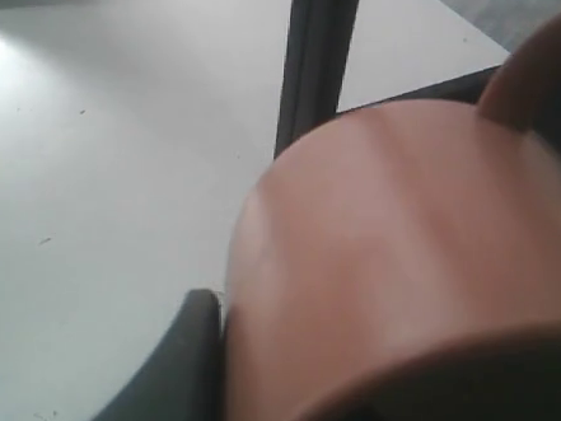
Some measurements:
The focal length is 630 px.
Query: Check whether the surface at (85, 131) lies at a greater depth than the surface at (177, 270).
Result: yes
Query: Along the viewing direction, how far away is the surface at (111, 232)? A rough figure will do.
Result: 43 cm
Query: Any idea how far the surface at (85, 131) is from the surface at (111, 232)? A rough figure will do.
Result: 11 cm
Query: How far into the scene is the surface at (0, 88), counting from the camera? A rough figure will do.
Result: 51 cm
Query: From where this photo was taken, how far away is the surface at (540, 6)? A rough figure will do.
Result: 69 cm
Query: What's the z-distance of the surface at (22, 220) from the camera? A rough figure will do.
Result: 42 cm
